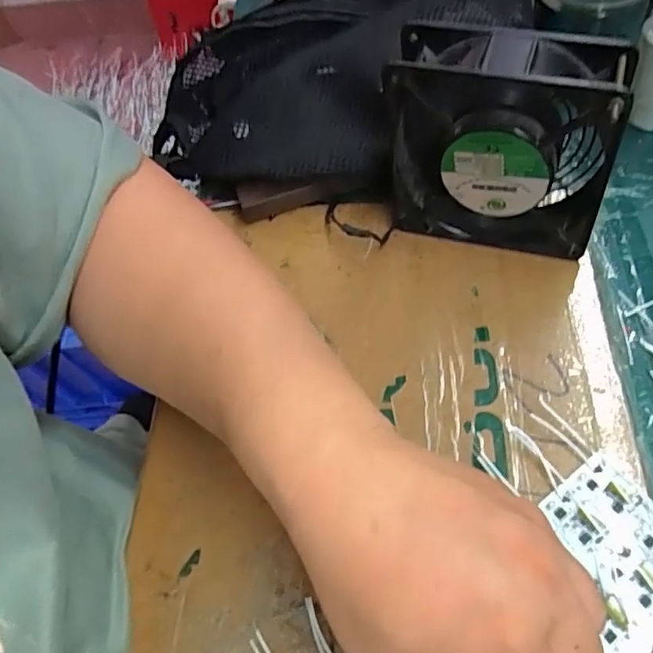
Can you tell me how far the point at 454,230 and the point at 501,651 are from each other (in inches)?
10.03

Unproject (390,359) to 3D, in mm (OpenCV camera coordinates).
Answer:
(38, 19, 327)

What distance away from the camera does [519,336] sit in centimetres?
32.0

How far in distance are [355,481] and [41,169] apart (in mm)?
193

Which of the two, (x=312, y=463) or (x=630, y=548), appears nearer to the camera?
(x=312, y=463)

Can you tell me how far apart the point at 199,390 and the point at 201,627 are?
114mm

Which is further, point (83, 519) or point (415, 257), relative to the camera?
point (415, 257)

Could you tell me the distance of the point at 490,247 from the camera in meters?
0.36

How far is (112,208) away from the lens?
0.29 metres

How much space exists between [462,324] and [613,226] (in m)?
0.12

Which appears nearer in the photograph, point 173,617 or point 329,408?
point 329,408

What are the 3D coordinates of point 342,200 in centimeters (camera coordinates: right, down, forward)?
(1.3, -8.6, 39.3)

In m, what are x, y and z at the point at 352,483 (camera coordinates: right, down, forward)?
(0.010, 0.055, 0.200)

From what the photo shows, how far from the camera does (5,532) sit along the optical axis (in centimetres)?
22.7

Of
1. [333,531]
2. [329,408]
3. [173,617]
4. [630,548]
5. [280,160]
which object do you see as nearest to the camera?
[333,531]

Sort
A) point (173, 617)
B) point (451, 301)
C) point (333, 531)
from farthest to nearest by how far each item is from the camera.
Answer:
point (451, 301)
point (173, 617)
point (333, 531)

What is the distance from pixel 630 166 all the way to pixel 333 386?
284 millimetres

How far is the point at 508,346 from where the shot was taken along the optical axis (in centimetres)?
31.9

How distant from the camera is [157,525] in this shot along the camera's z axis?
30.3cm

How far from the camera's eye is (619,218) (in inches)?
13.89

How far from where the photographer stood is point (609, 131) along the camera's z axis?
10.51 inches

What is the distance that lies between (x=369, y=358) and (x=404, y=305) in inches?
1.59

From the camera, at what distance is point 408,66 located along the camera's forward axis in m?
0.28
